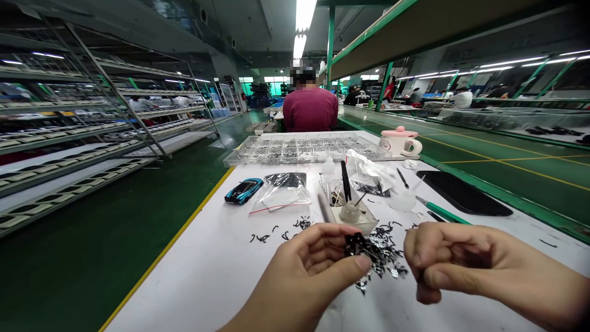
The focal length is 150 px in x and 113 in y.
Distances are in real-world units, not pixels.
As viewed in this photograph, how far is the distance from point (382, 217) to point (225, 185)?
348mm

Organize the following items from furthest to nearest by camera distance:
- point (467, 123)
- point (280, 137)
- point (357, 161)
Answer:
point (467, 123), point (280, 137), point (357, 161)

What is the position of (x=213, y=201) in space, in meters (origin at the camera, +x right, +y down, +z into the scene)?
(-0.183, 0.098, 0.305)

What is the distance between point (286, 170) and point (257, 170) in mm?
87

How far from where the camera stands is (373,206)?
0.953ft

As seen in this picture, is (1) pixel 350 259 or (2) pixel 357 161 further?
(2) pixel 357 161

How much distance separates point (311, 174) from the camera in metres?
0.397

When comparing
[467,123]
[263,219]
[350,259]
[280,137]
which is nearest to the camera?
[350,259]

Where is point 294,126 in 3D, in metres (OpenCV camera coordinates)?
(-0.049, -0.412, 1.171)

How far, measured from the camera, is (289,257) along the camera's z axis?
0.121 m

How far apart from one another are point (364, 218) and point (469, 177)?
1.283 ft

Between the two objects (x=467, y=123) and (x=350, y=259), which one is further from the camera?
(x=467, y=123)

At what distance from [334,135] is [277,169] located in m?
0.398

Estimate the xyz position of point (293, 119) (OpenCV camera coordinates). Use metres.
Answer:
(-0.060, -0.468, 1.108)

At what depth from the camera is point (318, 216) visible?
26.6 cm

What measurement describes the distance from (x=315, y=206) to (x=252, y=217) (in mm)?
119

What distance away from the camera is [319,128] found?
113.4 cm

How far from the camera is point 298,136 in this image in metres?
0.685

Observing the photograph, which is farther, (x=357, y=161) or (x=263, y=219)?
(x=357, y=161)

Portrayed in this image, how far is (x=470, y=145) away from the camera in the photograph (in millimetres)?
654

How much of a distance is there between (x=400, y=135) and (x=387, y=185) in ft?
0.900

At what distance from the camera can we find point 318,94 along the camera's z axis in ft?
3.358

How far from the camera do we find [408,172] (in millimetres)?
412
